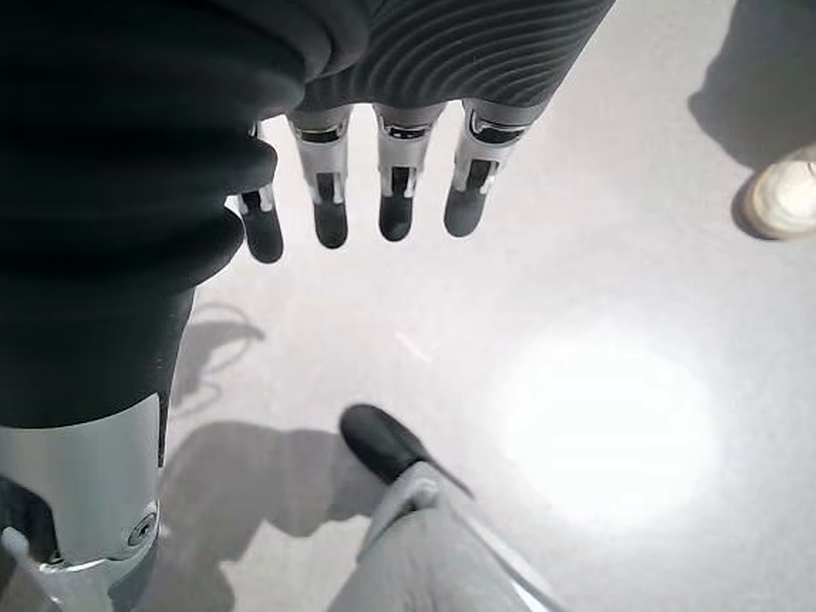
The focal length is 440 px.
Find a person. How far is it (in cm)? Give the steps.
Location: (786, 196)
Endpoints: (781, 158), (781, 239)
Size in the image = 239 - 158 = 81 px
True size ≈ 9.5 cm
Depth = focal length · true size / size in the image = 440 · 9.5 / 81 = 51.6 cm
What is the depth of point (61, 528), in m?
0.059
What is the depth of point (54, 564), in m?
0.063
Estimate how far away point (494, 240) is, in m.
0.578
